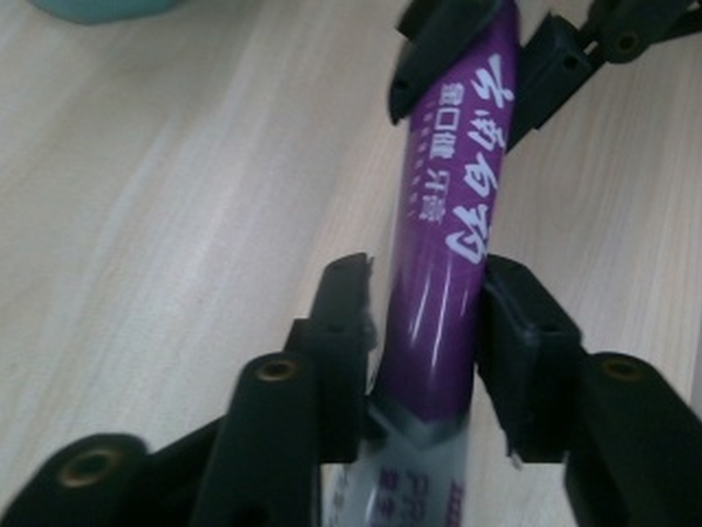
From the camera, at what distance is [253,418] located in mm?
61

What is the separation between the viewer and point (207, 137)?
0.180 meters

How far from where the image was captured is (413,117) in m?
0.114

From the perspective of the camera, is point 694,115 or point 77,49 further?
point 694,115

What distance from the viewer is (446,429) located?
3.04 inches

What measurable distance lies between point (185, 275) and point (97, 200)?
0.040 meters

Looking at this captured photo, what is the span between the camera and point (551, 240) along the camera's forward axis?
193 millimetres

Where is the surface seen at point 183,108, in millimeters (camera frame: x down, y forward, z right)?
(-58, 182, -63)

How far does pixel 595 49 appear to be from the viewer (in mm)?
108

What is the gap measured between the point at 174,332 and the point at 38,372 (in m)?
0.041

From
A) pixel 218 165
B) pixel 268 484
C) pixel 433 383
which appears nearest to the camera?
pixel 268 484

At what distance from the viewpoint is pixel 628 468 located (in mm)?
53

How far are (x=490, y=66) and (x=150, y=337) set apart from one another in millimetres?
131

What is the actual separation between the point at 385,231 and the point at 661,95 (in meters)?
0.162

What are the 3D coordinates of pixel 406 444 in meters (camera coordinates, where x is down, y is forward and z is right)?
(0.029, 0.076, 0.009)

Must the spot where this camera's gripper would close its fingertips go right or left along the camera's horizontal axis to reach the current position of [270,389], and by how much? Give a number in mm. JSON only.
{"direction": "left", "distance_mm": 27}

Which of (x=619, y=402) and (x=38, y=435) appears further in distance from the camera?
(x=38, y=435)

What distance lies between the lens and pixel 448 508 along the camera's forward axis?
2.96 inches

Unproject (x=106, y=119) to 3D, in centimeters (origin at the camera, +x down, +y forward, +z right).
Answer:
(-5.2, 17.6, -8.8)

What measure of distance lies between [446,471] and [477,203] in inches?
2.06

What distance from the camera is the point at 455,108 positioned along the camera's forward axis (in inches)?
4.10

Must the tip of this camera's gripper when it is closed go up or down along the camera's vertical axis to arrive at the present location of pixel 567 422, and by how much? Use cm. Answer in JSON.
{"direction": "down", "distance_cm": 1.8}

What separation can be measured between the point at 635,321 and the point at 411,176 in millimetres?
141

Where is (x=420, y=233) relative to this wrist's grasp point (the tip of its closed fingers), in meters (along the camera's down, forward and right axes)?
(-0.013, -0.019, -0.002)

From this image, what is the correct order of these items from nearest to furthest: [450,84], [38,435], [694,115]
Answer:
1. [450,84]
2. [38,435]
3. [694,115]

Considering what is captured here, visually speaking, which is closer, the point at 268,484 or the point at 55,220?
the point at 268,484

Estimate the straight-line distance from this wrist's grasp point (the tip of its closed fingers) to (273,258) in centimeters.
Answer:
7.5
